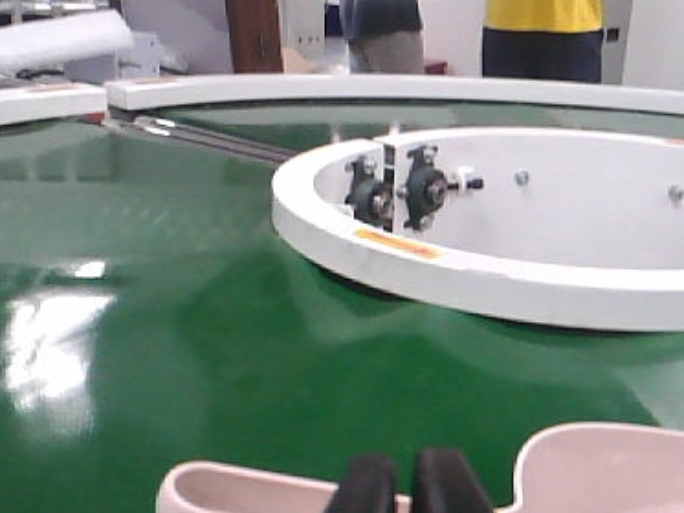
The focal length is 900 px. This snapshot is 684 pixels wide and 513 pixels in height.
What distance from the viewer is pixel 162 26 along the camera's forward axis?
2.017m

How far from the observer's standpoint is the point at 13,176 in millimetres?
994

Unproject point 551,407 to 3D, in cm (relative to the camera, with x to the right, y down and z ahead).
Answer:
(12.2, 8.9, 52.4)

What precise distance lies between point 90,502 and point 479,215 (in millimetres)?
784

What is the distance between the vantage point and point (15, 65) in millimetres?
1682

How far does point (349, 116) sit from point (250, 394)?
3.207 feet

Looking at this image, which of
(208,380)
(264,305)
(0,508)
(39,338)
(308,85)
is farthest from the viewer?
(308,85)

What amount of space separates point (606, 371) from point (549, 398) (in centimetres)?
5.9

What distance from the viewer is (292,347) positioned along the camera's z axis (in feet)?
1.960

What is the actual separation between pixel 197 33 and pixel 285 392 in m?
1.548

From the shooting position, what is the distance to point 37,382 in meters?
0.542

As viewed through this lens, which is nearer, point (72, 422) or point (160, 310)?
point (72, 422)

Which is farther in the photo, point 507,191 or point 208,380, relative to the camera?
point 507,191

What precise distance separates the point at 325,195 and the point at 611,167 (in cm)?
41.0

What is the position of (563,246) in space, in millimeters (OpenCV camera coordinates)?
(283, -13, 1148)

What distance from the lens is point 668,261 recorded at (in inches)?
43.07

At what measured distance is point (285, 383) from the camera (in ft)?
1.796

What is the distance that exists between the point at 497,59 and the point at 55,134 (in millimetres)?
1845

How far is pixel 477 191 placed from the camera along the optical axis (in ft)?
3.711

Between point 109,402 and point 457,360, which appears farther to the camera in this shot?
point 457,360

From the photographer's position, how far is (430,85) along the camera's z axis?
164.0 cm

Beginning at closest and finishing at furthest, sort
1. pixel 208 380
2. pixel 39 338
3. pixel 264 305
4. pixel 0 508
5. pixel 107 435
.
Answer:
pixel 0 508 → pixel 107 435 → pixel 208 380 → pixel 39 338 → pixel 264 305

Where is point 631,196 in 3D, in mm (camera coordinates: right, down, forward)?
(362, -75, 1123)
